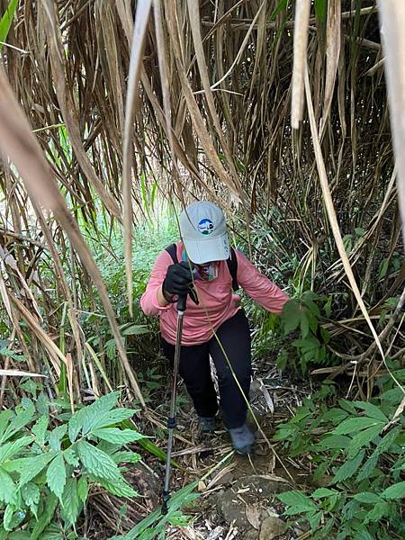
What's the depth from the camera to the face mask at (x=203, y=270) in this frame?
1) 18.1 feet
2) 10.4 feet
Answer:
2
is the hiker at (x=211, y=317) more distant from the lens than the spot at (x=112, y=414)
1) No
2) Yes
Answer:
2
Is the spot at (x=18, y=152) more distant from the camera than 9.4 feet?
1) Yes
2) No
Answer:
2
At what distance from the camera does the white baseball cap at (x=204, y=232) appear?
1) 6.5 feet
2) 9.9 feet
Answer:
2
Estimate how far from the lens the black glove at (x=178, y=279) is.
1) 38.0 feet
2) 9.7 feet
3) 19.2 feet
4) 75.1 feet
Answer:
2
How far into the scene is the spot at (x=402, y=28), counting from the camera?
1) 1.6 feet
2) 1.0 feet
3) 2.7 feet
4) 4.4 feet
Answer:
4
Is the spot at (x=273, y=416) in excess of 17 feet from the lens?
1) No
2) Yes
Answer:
1
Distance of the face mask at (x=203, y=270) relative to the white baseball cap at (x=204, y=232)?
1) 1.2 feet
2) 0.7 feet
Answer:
2
